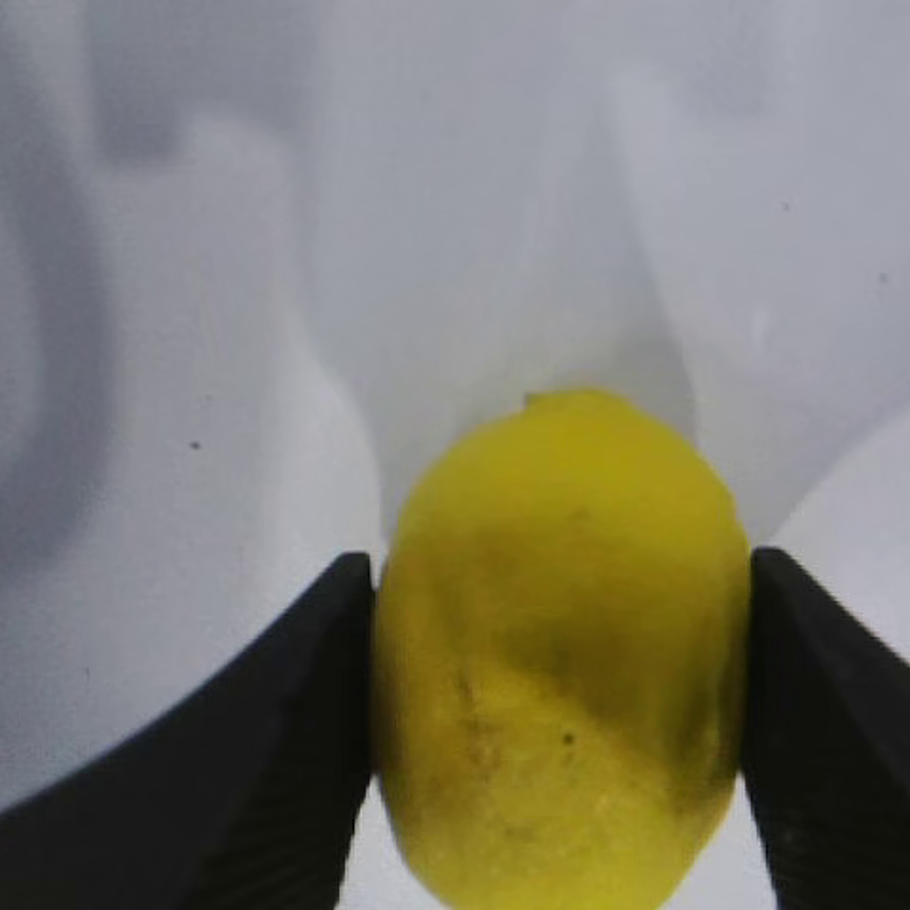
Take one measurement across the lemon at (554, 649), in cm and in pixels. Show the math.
Actual size: about 4.3 cm
Opposite edges: (374, 649), (746, 649)
Size in the image = 746 - 374 = 372 px
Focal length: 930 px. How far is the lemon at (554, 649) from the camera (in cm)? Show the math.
Distance = focal length * actual size / size in the image = 930 * 4.3 / 372 = 10.8 cm
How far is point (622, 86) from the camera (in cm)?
12.3
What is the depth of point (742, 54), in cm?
12.3
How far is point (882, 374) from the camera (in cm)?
13.2
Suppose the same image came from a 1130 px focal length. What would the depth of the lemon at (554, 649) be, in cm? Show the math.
Distance = focal length * actual size / size in the image = 1130 * 4.3 / 372 = 13.1 cm
